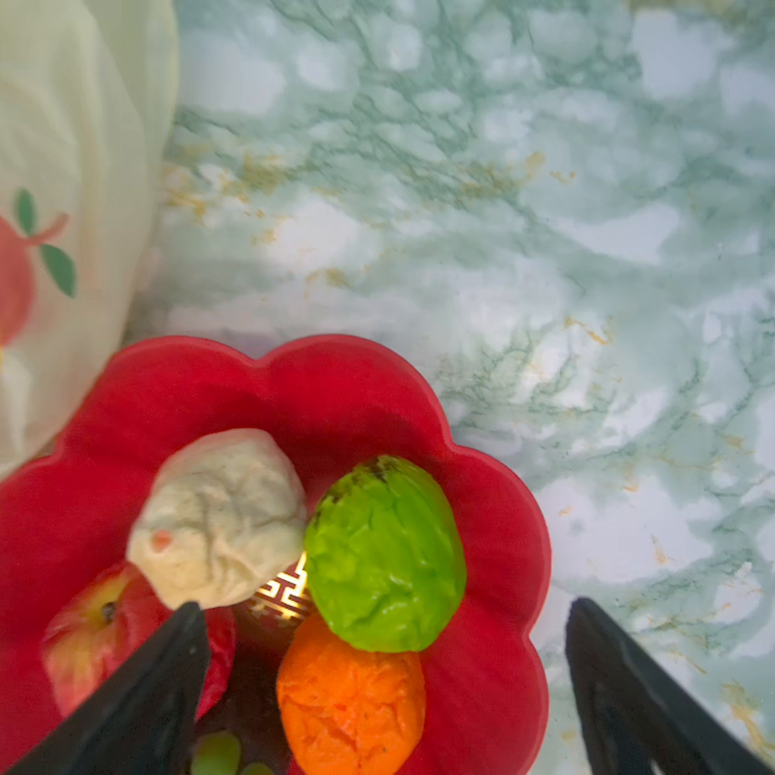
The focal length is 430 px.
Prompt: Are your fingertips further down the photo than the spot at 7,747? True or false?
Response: False.

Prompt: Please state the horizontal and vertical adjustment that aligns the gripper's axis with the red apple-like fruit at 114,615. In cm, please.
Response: The gripper should go 10.2cm left and 6.4cm down.

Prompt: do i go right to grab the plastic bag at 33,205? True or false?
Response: False.

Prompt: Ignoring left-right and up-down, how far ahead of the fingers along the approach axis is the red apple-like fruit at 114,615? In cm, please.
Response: Roughly 4.9cm ahead of the tips.

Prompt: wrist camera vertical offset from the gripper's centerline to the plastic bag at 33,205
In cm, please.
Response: Looks like 7.3cm up.

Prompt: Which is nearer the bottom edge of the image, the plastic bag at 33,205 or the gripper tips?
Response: The gripper tips are nearer the bottom of the image than the plastic bag at 33,205.

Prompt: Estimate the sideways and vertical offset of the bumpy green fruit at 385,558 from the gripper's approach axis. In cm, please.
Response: Shift 0.4cm right and 3.5cm down.

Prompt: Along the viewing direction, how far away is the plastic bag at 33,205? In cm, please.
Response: 13.4cm from the camera.

